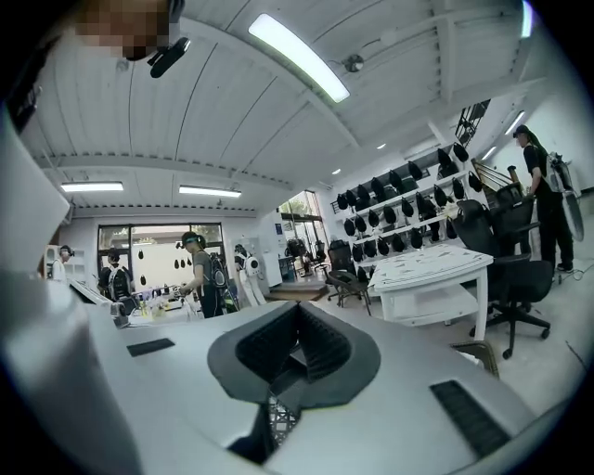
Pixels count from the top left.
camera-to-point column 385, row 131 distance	2.0 m
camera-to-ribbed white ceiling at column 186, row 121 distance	1.2 m
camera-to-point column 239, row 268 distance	2.9 m
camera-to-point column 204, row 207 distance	3.6 m
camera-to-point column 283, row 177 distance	3.3 m
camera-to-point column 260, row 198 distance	4.1 m
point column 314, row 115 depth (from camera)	1.7 m
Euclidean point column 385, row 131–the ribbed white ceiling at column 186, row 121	3.2 m
